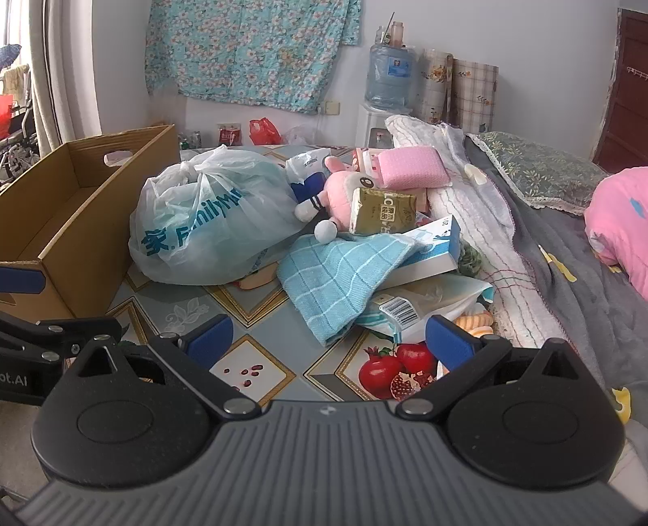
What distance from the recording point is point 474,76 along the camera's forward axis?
1454mm

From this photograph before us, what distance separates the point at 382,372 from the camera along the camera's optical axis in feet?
0.848

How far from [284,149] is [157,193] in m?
0.425

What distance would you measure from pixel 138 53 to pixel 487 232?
2079 millimetres

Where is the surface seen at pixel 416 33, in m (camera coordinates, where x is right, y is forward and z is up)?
(0.534, 1.434, 1.293)

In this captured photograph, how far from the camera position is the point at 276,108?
5.786 feet

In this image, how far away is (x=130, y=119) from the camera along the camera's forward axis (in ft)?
4.784

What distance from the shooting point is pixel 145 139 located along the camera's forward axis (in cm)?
46.9

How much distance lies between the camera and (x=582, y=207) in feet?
1.664

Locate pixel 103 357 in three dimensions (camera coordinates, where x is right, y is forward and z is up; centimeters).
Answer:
(-6.5, 6.6, -3.2)

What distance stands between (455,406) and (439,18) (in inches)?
80.57

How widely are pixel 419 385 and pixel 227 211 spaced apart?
26.3cm

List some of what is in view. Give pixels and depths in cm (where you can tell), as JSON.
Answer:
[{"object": "plastic pack", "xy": [409, 309], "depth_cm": 25.1}, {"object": "pink sponge", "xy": [409, 172], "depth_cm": 43.4}, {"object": "flat carton", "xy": [433, 253], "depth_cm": 26.2}, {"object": "gold packet", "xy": [383, 210], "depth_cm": 34.4}, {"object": "grey blanket", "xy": [575, 283]}]

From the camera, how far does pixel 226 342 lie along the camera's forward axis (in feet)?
0.410

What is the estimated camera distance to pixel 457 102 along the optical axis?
1610 millimetres

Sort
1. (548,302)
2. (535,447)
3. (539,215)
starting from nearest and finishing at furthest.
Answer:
(535,447)
(548,302)
(539,215)

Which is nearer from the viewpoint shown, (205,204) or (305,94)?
(205,204)

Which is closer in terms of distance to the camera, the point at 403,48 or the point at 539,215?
the point at 539,215
